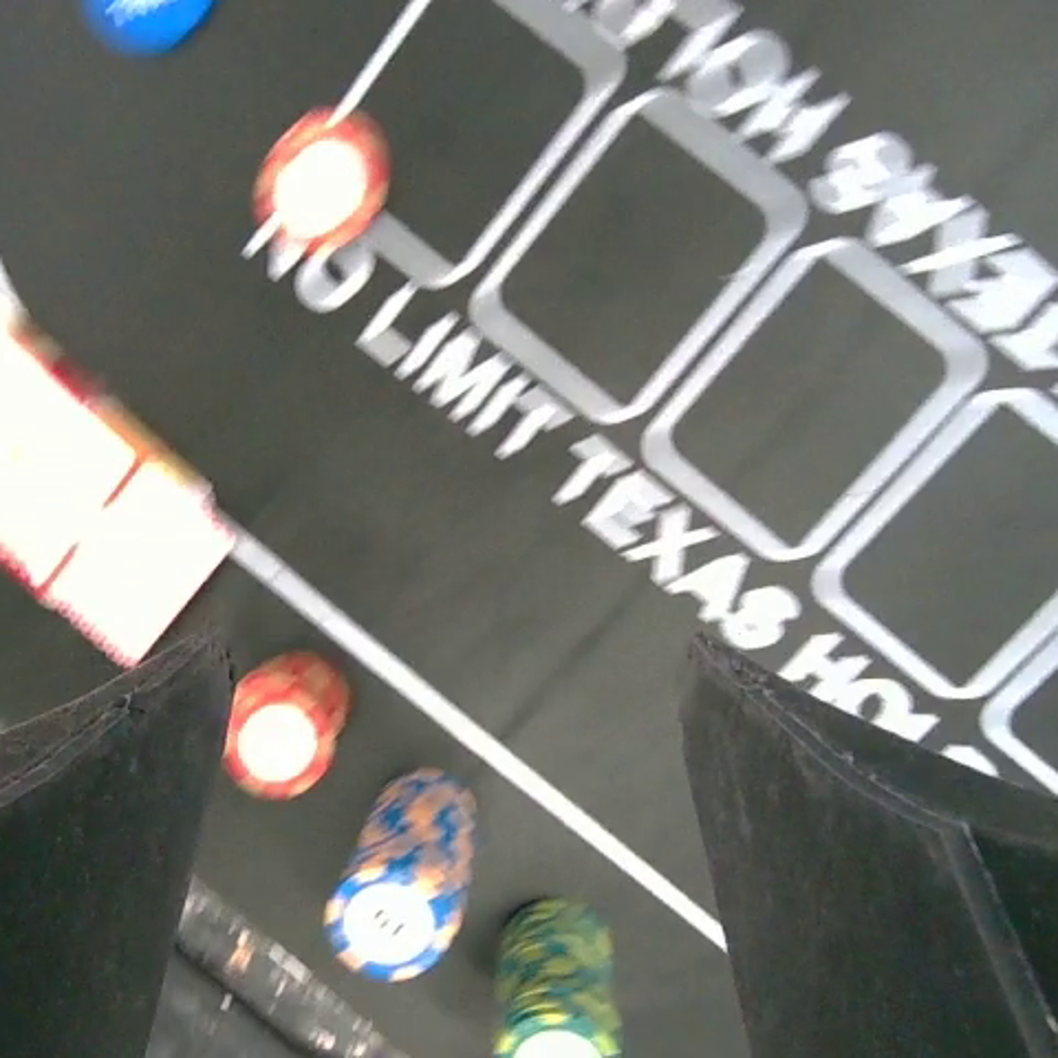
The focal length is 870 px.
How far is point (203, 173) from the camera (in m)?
0.316
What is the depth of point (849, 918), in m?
0.084
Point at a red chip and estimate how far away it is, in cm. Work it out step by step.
Location: (294, 699)
Endpoints: (258, 796), (309, 653)
Size in the image = sqrt((309 - 258)^2 + (796 - 653)^2) = 152 px
Physical size ≈ 5.5 cm
Distance from the camera = focal length * physical size / size in the image = 870 * 5.5 / 152 = 31.5 cm
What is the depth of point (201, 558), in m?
0.319
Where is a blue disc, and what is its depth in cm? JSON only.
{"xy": [137, 38], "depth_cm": 30.7}
